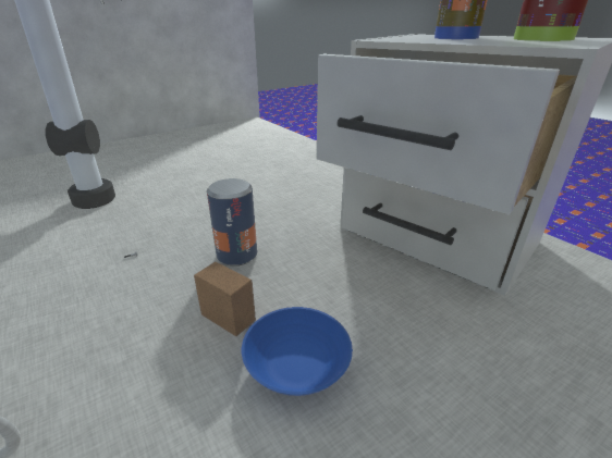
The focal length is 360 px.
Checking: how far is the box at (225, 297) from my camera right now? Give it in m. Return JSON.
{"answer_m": 0.410}

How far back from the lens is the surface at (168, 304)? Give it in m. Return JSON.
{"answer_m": 0.484}

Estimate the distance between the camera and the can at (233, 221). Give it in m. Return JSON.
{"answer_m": 0.516}

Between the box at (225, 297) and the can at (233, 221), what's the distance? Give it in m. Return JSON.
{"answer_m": 0.139}

